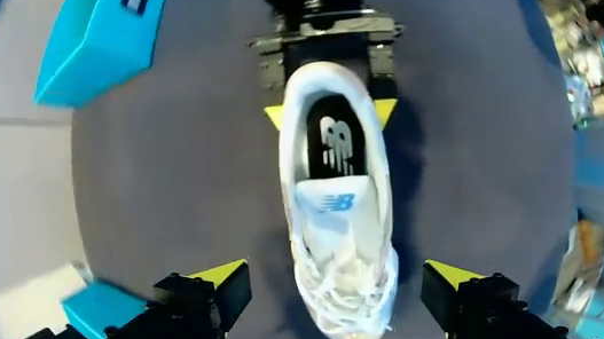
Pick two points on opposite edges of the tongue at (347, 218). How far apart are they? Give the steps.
Actual size ~ 5.5 cm
Edge pixels: (302, 223), (378, 216)
Apparent size = sqrt((378 - 302)**2 + (223 - 216)**2) = 76 px
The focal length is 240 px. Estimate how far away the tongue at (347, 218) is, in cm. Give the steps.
Depth = focal length * actual size / apparent size = 240 * 5.5 / 76 = 17.4 cm
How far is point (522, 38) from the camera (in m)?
0.232
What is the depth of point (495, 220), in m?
0.254
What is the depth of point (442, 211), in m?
0.258
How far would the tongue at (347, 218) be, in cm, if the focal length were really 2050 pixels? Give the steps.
Depth = focal length * actual size / apparent size = 2050 * 5.5 / 76 = 148.4 cm
